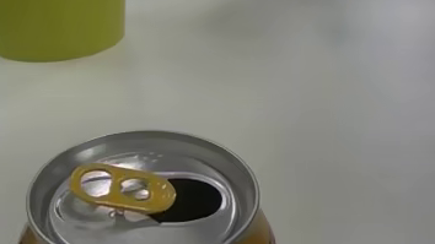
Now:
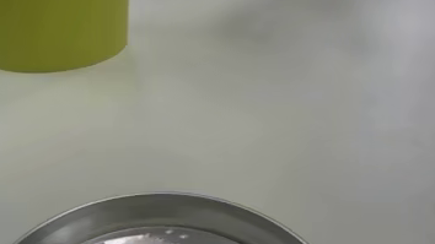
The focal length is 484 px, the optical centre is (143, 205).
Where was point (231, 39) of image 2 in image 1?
[221, 30]
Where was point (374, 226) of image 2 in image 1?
[337, 188]
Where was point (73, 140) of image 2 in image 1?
[76, 120]
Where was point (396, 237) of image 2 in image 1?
[355, 197]
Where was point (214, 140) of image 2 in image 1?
[202, 119]
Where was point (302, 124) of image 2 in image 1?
[281, 105]
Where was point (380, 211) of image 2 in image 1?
[343, 177]
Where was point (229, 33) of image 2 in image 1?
[218, 24]
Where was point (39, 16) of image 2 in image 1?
[44, 9]
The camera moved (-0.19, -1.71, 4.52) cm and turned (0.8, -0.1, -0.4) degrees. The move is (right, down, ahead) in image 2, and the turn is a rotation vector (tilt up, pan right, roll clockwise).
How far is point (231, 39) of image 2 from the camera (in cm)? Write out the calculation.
In image 1: (221, 30)
Lens distortion: small
Without the rotation = (221, 30) rotated by (-0.8, 0.1, 0.4) degrees = (223, 38)
Shift in x = 223 − 231 = -8 px, too small to triangulate
Depth by eye ≈ 52.5 cm
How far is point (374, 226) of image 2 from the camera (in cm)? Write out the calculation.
In image 1: (337, 188)
Lens distortion: small
Without the rotation = (337, 188) rotated by (-0.8, 0.1, 0.4) degrees = (338, 196)
Shift in x = 338 − 374 = -36 px
Pixels from centre = 338 − 143 = 195 px
Depth = (focal length × move right − pixels from centre × move ahead) / shift = (484 × (-0.19) − 195 × 4.52) / (-36) = (-91.96 − 881.4) / (-36) = -973.36 / (-36) = 27.0 cm
